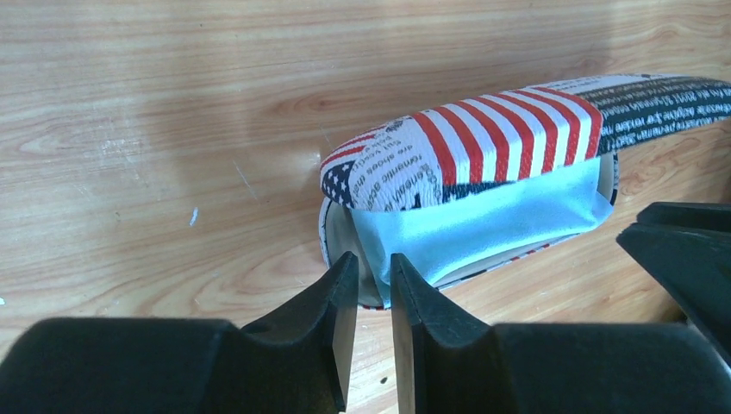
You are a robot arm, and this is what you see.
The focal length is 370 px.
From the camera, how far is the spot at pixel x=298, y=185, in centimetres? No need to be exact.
Approx. 15 cm
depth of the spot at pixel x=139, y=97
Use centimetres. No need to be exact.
Approx. 12 cm
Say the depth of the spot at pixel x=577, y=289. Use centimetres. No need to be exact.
Approx. 27 cm
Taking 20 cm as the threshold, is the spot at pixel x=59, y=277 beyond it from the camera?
No
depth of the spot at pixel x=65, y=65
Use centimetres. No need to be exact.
Approx. 11 cm
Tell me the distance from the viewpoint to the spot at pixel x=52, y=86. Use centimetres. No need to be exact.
Approx. 11 cm
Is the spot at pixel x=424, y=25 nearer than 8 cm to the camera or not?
No
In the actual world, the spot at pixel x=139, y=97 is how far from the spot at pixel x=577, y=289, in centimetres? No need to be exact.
Approx. 29 cm
